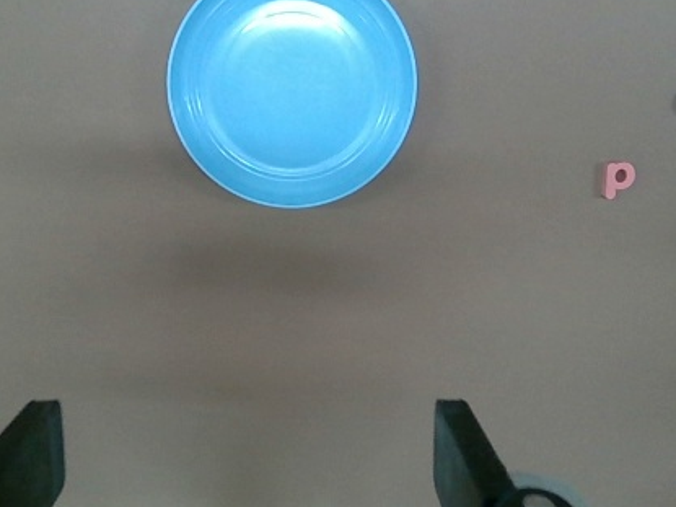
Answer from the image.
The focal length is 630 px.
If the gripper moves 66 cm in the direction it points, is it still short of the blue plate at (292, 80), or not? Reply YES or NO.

NO

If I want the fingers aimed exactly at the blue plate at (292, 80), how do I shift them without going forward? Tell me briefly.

Roughly 1.1 cm right and 10.8 cm up.

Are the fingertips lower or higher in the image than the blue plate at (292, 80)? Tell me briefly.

In the image, the fingertips appear lower than the blue plate at (292, 80).

